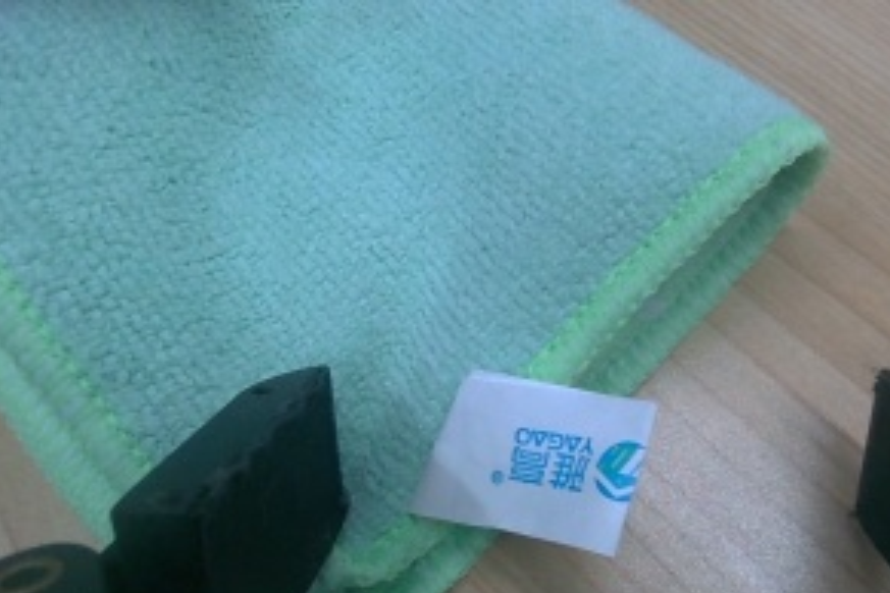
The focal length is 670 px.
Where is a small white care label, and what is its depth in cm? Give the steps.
Position in the image: (542, 444)
Edge pixels: (438, 437), (638, 480)
Span in pixels = √((638 − 438)² + (480 − 437)²) = 205 px
Real span ≈ 2.9 cm
Distance = focal length × real span ÷ span in pixels = 670 × 2.9 ÷ 205 = 9.5 cm
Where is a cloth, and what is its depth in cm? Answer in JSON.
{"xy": [417, 191], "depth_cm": 9.8}
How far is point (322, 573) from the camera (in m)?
0.084
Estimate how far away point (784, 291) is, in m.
0.119
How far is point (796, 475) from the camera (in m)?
0.105
